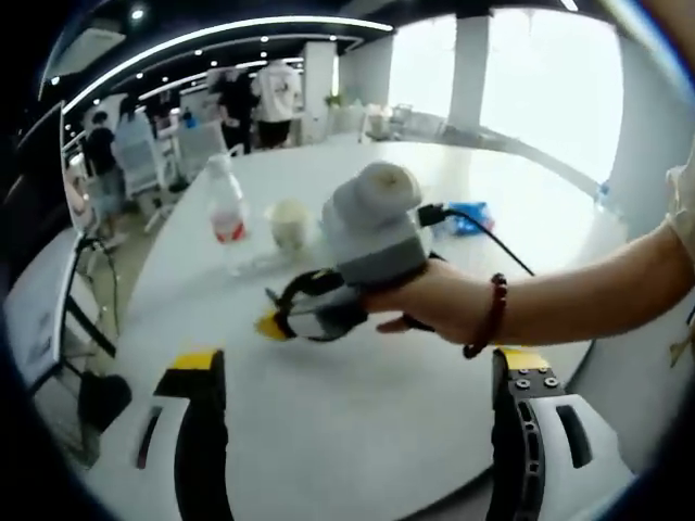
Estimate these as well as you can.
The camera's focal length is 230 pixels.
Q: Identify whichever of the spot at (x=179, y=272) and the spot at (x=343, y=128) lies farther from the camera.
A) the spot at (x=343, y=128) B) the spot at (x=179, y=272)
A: A
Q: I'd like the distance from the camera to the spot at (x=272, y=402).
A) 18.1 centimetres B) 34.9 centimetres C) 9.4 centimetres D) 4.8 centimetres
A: A
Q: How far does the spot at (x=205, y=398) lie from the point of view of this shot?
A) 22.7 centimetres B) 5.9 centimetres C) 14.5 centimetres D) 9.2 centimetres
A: B
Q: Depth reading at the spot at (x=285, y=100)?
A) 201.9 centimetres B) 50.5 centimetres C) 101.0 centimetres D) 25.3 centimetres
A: A
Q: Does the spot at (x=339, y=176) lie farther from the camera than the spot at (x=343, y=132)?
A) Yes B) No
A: B
